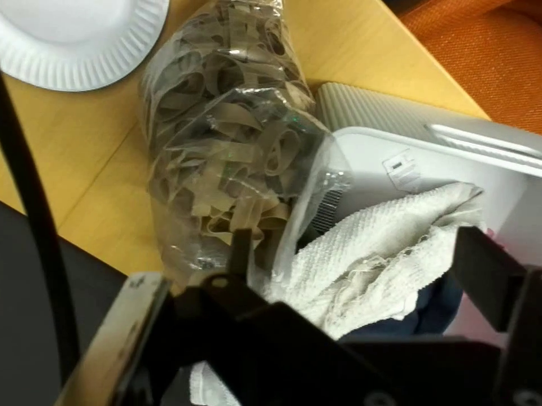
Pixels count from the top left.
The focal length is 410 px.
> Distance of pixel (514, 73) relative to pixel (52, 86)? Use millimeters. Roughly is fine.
Approximately 688 mm
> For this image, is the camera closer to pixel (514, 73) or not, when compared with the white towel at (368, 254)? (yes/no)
No
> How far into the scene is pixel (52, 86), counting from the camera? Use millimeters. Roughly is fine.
Approximately 433 mm
